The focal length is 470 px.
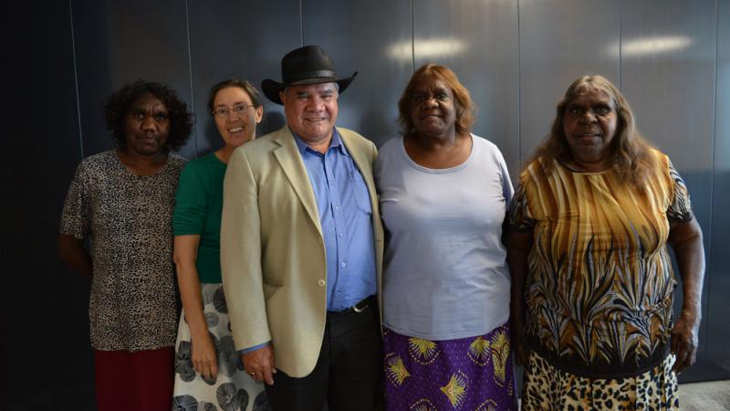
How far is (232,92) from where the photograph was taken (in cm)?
207

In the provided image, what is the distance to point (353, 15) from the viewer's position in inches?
108

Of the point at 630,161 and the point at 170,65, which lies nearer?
the point at 630,161

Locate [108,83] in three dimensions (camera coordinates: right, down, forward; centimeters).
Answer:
(-141, -67, 261)

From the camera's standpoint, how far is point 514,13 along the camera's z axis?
2908 mm

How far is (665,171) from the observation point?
174 cm

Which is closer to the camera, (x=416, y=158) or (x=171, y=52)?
(x=416, y=158)

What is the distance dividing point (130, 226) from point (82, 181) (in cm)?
29

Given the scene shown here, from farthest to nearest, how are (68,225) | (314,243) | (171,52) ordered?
(171,52) > (68,225) > (314,243)

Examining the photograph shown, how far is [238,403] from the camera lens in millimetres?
1884

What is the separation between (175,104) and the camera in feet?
6.82

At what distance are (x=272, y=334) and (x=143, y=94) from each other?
3.79ft

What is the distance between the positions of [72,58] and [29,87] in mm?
280

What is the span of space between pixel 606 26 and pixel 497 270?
2.08m

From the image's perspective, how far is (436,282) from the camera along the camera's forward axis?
5.72 ft

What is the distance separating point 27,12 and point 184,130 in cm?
130

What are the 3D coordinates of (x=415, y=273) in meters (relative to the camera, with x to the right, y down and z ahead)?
(0.19, 0.25, 1.77)

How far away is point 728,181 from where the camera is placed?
325 centimetres

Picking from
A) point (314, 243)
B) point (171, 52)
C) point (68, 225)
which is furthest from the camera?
point (171, 52)

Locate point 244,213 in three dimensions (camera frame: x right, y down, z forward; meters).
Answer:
(-0.41, 0.03, 1.62)

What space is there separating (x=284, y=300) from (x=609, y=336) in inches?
44.5

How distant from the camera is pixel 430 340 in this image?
1.78 meters
